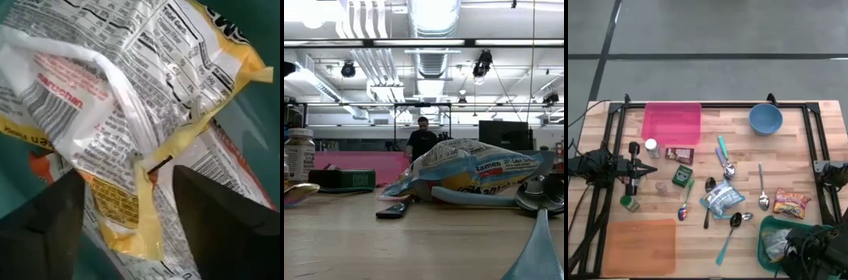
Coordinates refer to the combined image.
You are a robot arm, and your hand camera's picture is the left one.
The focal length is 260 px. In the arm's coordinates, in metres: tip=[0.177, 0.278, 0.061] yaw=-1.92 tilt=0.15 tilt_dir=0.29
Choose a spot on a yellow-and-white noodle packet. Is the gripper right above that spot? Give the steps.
Yellow-and-white noodle packet: pixel (127, 99)
Going straight down, the gripper lands at: (136, 182)
Gap right in the picture: about -0.004 m
Gap up in the picture: about 0.036 m
Picture right, in the arm's axes = (cos(yaw), sin(yaw)) = (cos(-1.92), sin(-1.92)) = (-0.342, -0.940)
Picture up, in the arm's axes = (-sin(yaw), cos(yaw)) = (0.940, -0.342)
Move = gap right * picture right + gap up * picture up = -0.004 * (-0.342, -0.940) + 0.036 * (0.940, -0.342) = (0.035, -0.009) m
Goal = tip + move = (0.177, 0.278) + (0.035, -0.009) = (0.212, 0.269) m
Length of the move = sqrt(0.035^2 + (-0.009)^2) = 0.036 m
Lined up (within 0.02 m)? 0.036 >= 0.02, so no
